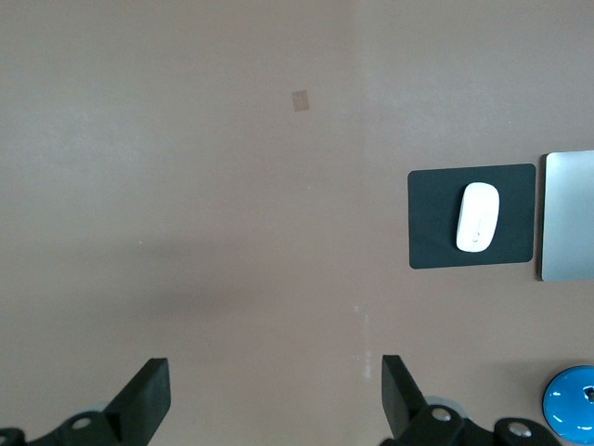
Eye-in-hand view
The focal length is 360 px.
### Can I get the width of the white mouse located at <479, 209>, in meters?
Around 0.060 meters, I'd say.

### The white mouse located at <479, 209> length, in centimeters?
It's about 11.2 centimeters long.

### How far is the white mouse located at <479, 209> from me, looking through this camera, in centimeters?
56.5 centimeters, roughly.

